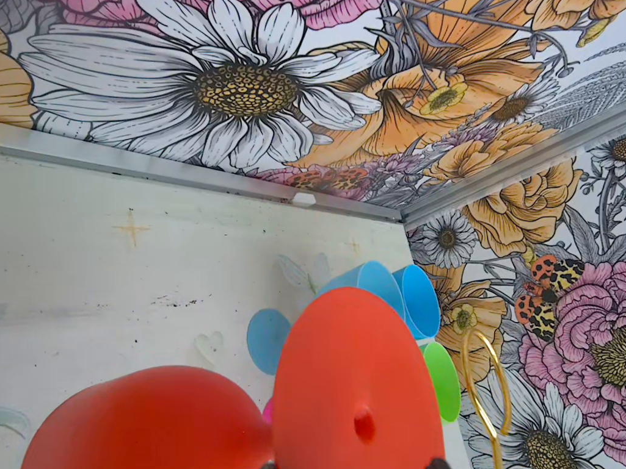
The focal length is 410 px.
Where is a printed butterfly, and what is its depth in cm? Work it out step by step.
Position in the image: (555, 272)
Opposite edges: (529, 329), (561, 258)
Span in the image = √((561 - 529)² + (329 - 258)²) = 78 px
Real span ≈ 14.3 cm
Distance from the camera = focal length · real span / span in the image = 410 · 14.3 / 78 = 75.2 cm
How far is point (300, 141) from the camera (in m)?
0.535
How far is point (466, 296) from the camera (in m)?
0.885
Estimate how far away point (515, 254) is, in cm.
82.9
